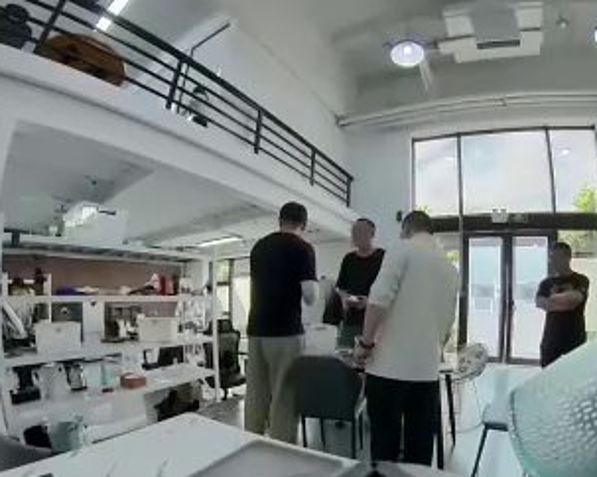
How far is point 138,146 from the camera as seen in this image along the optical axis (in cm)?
261.2

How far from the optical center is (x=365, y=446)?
192.1 cm

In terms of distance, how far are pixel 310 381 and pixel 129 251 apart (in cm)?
204.2

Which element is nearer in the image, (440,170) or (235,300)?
(440,170)

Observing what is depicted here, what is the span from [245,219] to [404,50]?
3.650 m

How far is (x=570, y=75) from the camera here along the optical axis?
3871 mm

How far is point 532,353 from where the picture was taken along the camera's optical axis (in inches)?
150.52

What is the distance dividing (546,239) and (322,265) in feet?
14.063

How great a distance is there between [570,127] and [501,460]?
5980 millimetres

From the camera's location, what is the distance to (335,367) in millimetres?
1538

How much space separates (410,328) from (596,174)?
556.0 centimetres

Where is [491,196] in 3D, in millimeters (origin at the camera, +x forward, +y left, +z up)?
(4820, -3456, 944)

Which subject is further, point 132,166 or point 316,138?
point 316,138

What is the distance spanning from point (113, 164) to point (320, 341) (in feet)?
10.338

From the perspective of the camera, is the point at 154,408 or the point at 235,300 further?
the point at 235,300

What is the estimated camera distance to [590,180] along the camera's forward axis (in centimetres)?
385.1

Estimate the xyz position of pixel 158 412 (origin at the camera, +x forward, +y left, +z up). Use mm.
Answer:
(2566, 1468, -1621)

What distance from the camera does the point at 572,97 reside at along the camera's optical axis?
3.770 m

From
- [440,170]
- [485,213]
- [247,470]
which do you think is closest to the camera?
[247,470]

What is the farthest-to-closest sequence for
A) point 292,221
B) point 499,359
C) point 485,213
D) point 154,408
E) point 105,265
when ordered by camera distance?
point 105,265 → point 485,213 → point 499,359 → point 154,408 → point 292,221

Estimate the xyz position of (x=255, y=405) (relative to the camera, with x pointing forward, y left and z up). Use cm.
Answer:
(186.1, 34.3, -112.6)

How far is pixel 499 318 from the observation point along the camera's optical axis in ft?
14.029

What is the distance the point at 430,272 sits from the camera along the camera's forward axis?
1.388 meters
